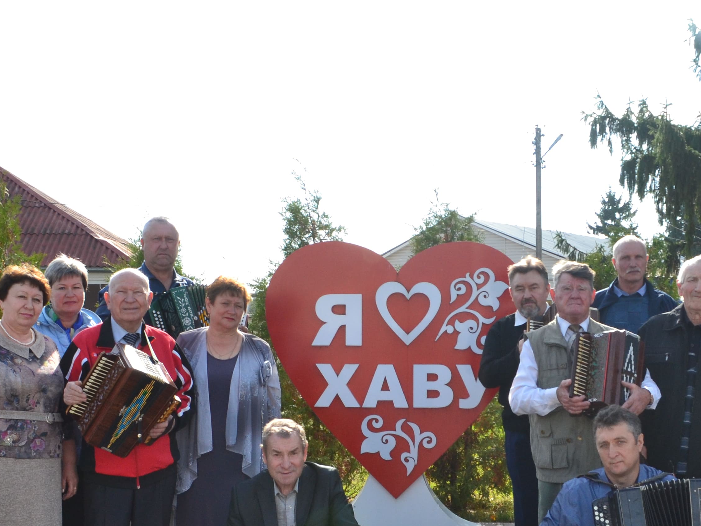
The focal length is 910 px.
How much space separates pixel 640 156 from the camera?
625 inches

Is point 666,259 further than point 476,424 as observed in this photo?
Yes

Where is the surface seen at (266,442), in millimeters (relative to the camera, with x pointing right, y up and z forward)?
(-414, -882, 4413)

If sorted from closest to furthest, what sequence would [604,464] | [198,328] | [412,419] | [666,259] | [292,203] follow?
[604,464], [198,328], [412,419], [292,203], [666,259]

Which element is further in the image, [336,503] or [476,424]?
[476,424]

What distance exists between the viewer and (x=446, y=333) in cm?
664

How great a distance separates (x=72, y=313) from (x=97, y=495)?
1.35m

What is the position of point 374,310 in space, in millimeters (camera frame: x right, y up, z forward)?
(171, -351, 6673)

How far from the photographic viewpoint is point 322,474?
4486mm

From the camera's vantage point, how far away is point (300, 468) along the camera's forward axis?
4.44 metres

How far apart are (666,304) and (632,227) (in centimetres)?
2518

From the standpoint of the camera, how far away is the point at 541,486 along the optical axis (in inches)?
195

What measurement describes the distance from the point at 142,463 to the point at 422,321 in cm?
271

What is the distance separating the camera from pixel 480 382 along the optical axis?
613 centimetres

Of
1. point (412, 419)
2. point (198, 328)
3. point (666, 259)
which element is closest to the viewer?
point (198, 328)

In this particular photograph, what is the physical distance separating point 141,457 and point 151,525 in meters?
0.37

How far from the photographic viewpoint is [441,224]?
26.0 ft

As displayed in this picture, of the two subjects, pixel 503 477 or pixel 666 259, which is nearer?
pixel 503 477

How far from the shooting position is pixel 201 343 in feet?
16.5

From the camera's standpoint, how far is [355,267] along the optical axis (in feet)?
22.0

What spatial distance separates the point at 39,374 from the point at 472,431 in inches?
187

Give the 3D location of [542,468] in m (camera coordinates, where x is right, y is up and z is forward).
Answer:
(1.04, -1.12, 4.91)

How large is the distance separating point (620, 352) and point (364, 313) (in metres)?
2.40
